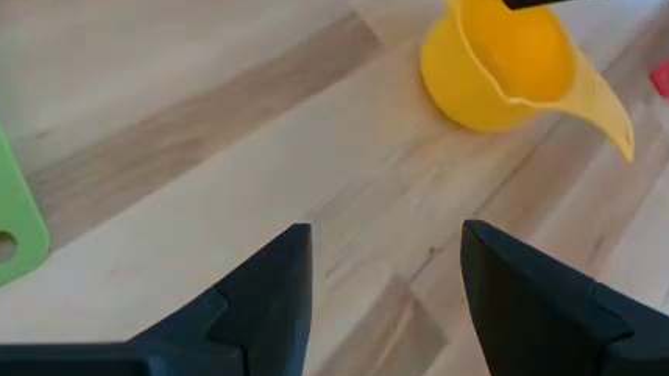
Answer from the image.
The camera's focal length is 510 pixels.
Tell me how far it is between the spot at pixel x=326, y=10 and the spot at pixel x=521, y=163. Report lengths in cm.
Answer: 17.3
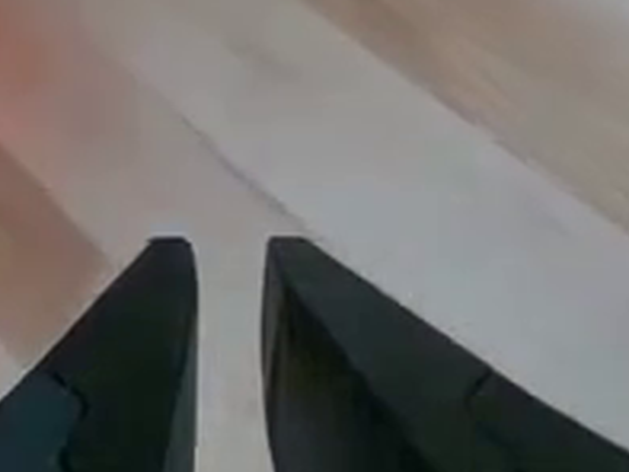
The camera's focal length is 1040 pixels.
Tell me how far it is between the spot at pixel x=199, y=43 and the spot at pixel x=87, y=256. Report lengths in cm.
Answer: 6.8
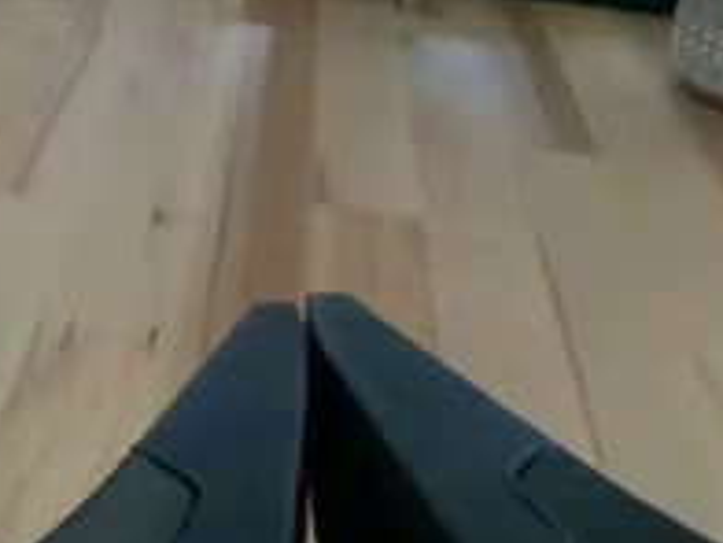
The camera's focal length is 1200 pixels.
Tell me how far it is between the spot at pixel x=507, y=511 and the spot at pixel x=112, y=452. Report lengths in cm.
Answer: 30.0
